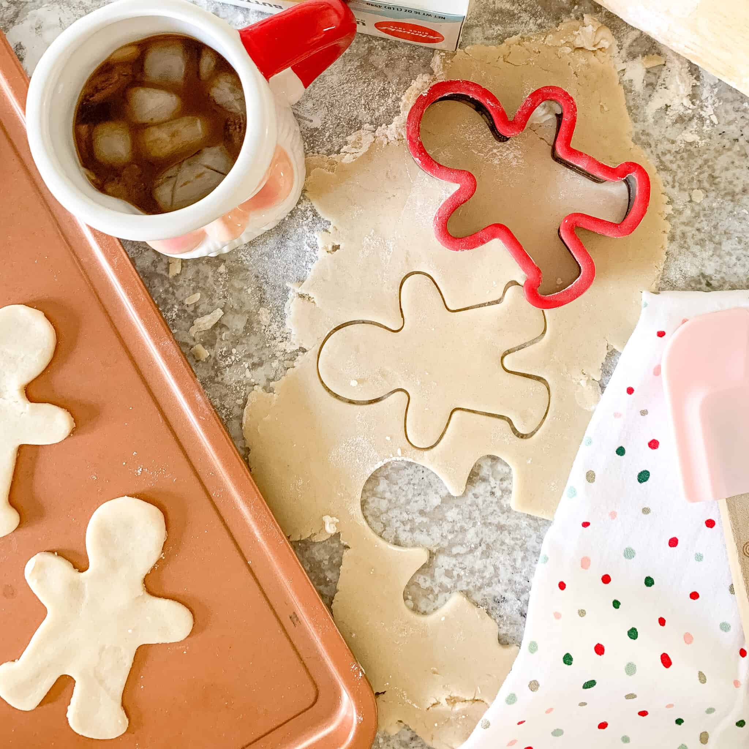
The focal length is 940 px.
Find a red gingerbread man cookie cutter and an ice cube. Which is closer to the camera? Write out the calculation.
Red gingerbread man cookie cutter: at (559, 154), depth ≈ 36.3 cm
Ice cube: at (192, 178), depth ≈ 31.5 cm
Depths: 31.5 < 36.3
Closer to the camera: ice cube
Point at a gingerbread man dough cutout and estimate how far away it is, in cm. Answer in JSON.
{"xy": [439, 362], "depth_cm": 37.0}
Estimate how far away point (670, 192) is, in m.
0.372
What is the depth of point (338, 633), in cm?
35.9
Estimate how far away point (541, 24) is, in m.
0.371
